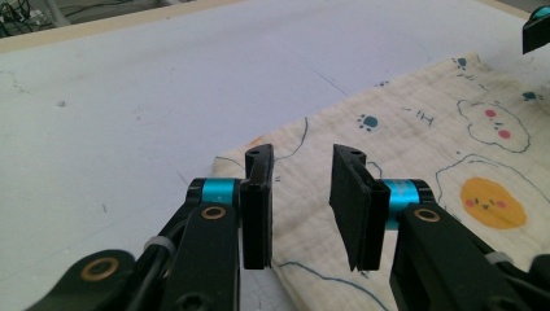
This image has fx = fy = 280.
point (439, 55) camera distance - 0.29 metres
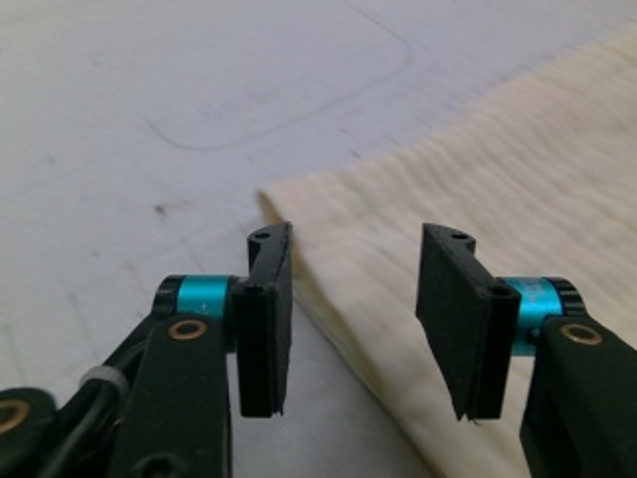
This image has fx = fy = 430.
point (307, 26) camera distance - 0.25 metres
